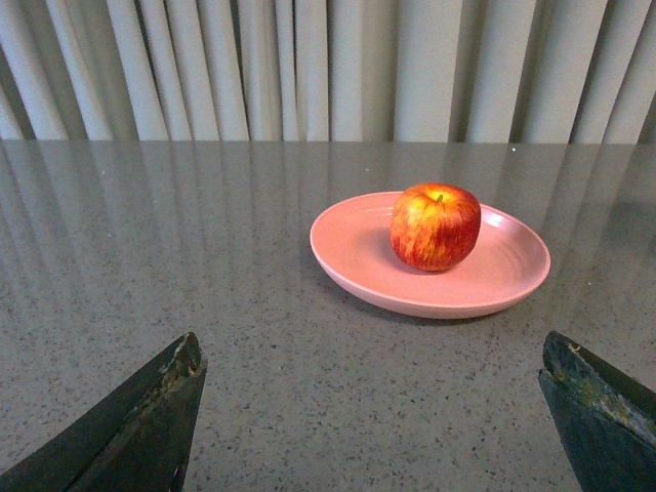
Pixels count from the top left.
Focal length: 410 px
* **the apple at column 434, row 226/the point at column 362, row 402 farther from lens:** apple at column 434, row 226
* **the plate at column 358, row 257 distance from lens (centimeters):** 35.3
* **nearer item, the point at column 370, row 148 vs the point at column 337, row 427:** point at column 337, row 427
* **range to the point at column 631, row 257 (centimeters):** 37.0
